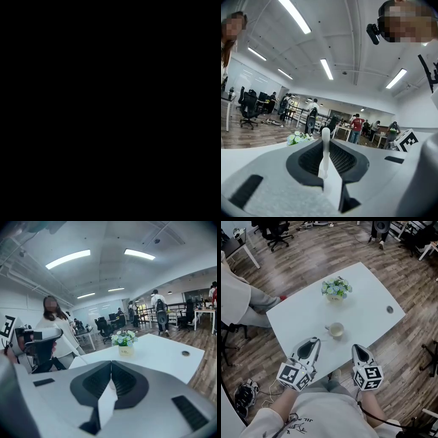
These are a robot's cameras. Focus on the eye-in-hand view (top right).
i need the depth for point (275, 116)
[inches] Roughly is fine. 135
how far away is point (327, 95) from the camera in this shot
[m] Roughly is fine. 4.18
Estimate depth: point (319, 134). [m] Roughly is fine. 3.14
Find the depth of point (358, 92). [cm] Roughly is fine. 368
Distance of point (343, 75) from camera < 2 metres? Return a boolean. False
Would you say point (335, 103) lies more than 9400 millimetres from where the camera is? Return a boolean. False
